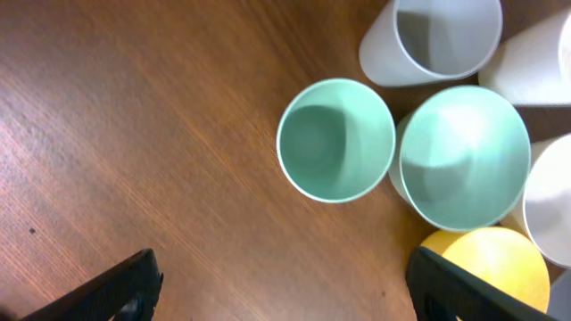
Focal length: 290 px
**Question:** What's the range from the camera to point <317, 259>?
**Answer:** That's 0.270 metres.

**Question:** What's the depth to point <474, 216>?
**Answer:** 0.250 metres, roughly.

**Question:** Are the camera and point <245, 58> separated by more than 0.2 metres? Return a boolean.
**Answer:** True

